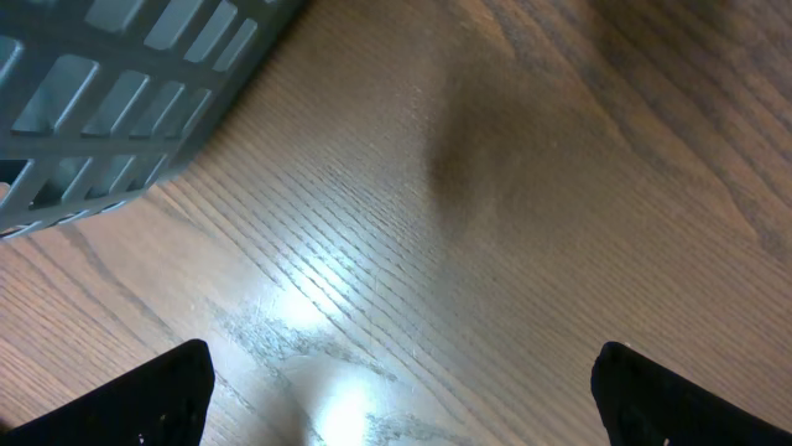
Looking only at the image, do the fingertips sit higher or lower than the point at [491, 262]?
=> lower
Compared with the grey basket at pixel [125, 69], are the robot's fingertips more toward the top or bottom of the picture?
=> bottom
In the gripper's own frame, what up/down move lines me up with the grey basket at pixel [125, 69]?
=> up by 61 mm
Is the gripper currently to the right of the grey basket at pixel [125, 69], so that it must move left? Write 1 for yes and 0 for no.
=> 1
